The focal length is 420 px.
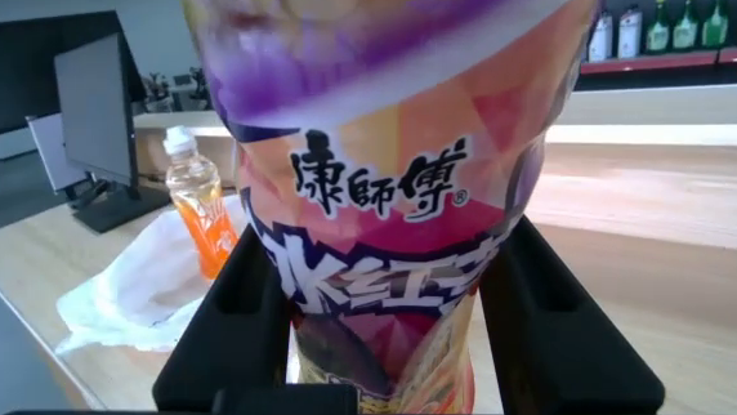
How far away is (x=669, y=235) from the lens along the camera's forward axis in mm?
489

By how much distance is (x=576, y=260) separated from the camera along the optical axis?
497mm

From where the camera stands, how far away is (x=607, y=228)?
0.53 metres

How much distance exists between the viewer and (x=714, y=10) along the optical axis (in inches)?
57.25

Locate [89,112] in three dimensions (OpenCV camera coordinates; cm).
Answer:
(-64.8, -21.9, 93.1)

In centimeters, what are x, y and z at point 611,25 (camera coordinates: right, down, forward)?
(94.8, -71.3, 164.4)

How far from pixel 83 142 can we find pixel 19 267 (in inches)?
14.58

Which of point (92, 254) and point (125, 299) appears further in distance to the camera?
point (92, 254)

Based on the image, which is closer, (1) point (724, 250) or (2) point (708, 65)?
(1) point (724, 250)

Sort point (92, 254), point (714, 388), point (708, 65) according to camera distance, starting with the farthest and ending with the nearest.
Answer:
point (708, 65)
point (92, 254)
point (714, 388)

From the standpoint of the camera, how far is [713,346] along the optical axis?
1.174 feet

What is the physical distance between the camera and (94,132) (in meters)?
0.93

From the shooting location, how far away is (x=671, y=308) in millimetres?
401

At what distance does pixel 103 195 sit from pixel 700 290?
1244 mm

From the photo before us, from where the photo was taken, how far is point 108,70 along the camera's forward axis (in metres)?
0.82

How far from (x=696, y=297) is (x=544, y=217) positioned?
7.90 inches

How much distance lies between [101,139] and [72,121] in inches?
8.92
